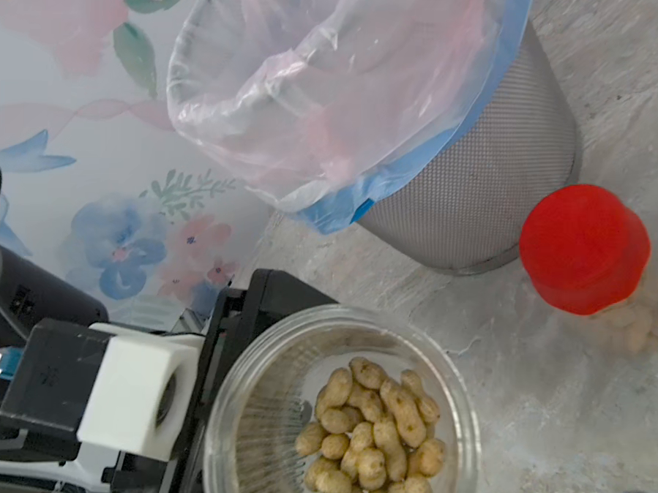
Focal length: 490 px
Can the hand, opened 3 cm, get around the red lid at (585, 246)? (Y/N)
N
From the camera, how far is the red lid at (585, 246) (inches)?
Approx. 11.2 in
